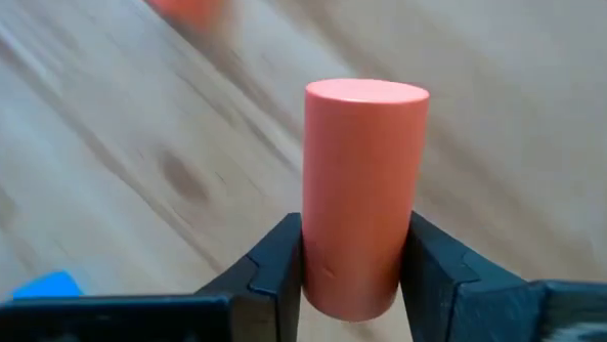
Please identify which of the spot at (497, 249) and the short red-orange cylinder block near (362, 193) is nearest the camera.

short red-orange cylinder block near (362, 193)

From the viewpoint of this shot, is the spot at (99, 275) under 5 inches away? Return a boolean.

False

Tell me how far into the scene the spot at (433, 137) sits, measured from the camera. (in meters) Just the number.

0.155

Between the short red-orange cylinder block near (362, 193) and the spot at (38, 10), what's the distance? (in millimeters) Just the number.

259

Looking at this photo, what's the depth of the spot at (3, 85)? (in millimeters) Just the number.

239

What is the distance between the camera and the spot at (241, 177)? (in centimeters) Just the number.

19.0

